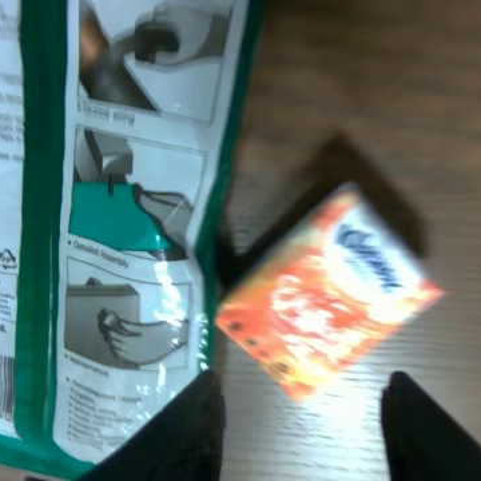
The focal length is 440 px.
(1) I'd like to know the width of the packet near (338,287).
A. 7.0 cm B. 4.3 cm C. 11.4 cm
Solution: A
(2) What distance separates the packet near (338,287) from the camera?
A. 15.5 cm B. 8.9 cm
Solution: A
